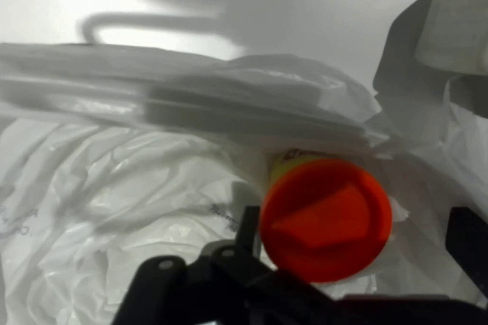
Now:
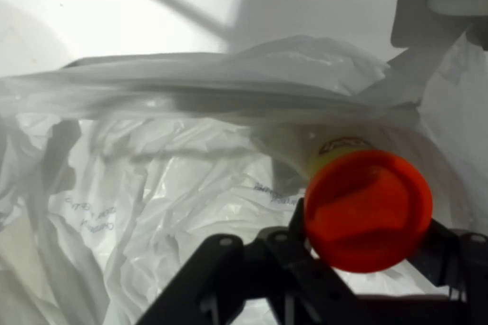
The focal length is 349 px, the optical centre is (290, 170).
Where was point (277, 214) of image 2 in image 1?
hidden
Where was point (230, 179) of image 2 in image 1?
[184, 197]
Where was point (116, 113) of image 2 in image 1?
[65, 106]
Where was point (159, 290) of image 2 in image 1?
[73, 314]
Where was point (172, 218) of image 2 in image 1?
[108, 232]
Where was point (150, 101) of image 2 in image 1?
[107, 100]
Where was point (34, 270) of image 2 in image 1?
out of view
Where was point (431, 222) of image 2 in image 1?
on the gripper
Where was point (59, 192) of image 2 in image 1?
out of view
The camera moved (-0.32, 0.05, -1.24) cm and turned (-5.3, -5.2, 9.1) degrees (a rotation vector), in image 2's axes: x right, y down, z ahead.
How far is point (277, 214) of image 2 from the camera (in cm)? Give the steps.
In image 1: hidden, so can't triangulate
Depth ≈ 20.5 cm
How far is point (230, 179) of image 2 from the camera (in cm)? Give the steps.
In image 1: (184, 197)
Lens distortion: small
Corrected for the turn = (184, 197) rotated by (5.3, 5.2, -9.1) degrees = (221, 178)
Disparity in x = 221 - 230 = -9 px, too small to triangulate
Depth ≈ 19.3 cm
